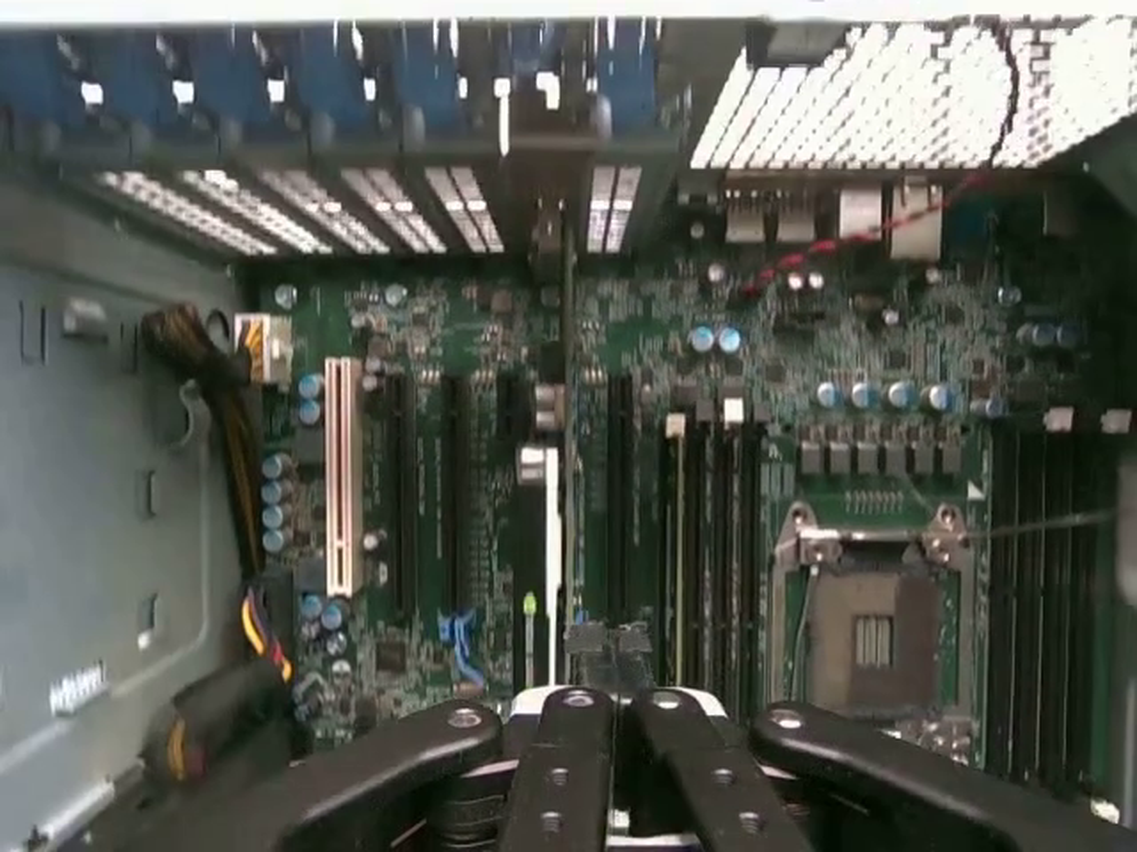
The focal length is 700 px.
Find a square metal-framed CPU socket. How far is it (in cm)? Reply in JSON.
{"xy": [871, 629], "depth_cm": 26.0}
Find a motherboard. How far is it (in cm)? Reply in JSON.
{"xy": [889, 428], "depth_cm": 25.9}
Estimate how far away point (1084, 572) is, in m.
0.260
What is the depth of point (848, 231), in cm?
23.2
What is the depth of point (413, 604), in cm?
26.2
